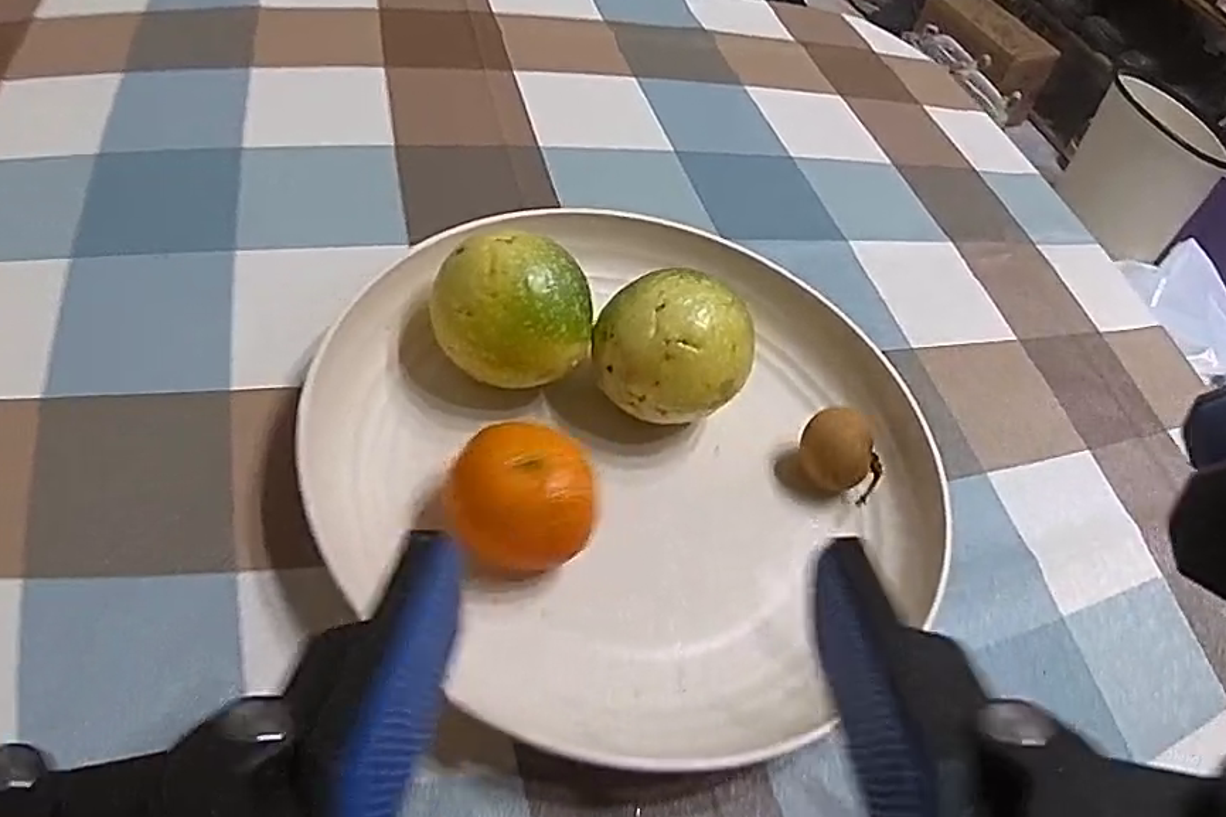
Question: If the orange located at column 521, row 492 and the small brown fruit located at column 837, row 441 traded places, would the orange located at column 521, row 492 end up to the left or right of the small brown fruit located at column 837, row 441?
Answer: right

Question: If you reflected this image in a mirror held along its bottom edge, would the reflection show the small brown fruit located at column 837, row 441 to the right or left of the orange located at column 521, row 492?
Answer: right

